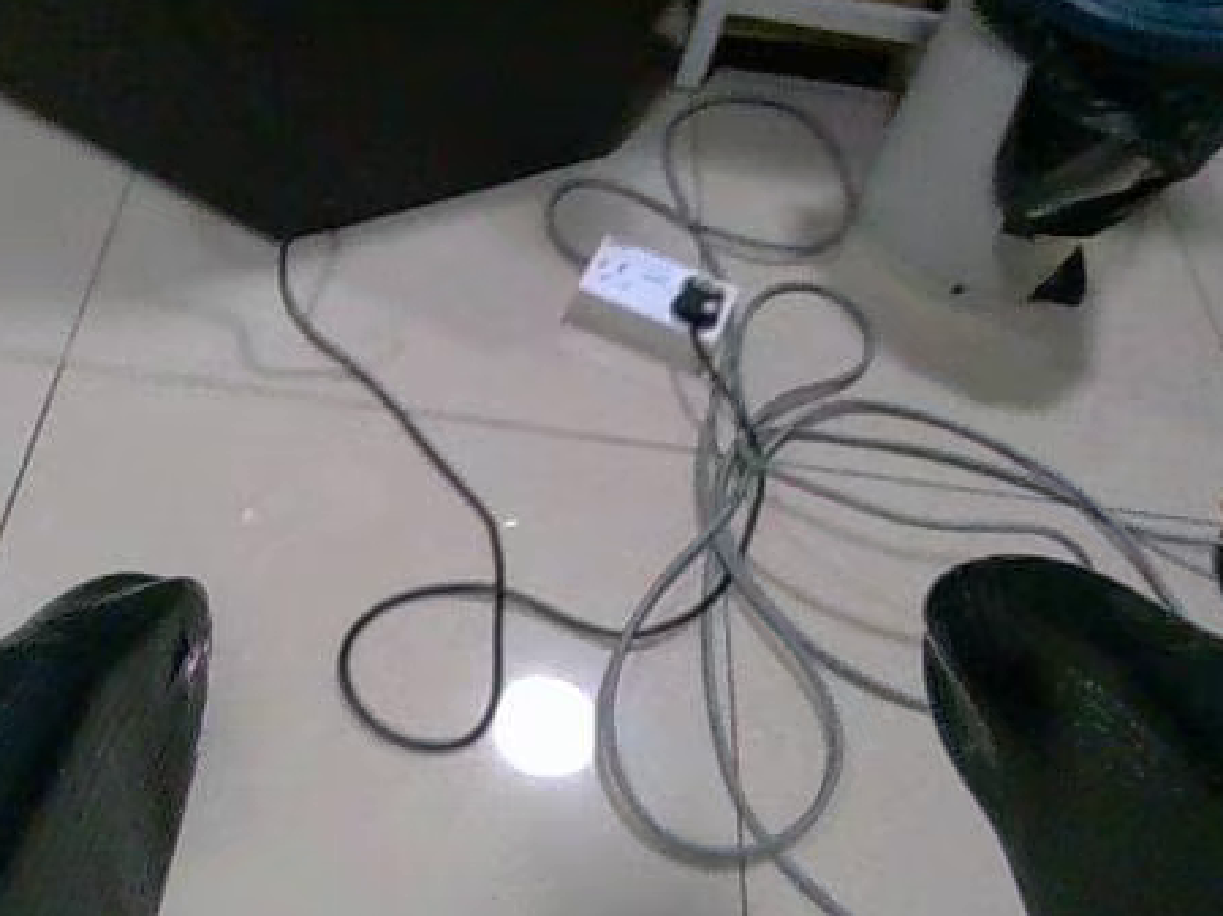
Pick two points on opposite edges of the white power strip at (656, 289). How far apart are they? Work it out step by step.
True size ≈ 8.9 cm
Edge pixels: (635, 347), (669, 258)
Apparent size = √((669 − 635)² + (347 − 258)²) = 95 px
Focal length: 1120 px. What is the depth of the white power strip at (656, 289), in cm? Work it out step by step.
Depth = focal length × true size / apparent size = 1120 × 8.9 / 95 = 104.9 cm
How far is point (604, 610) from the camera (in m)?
0.851
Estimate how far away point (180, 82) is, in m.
0.915
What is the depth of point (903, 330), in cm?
106.6
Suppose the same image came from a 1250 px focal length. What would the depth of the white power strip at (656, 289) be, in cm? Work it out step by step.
Depth = focal length × true size / apparent size = 1250 × 8.9 / 95 = 117.1 cm
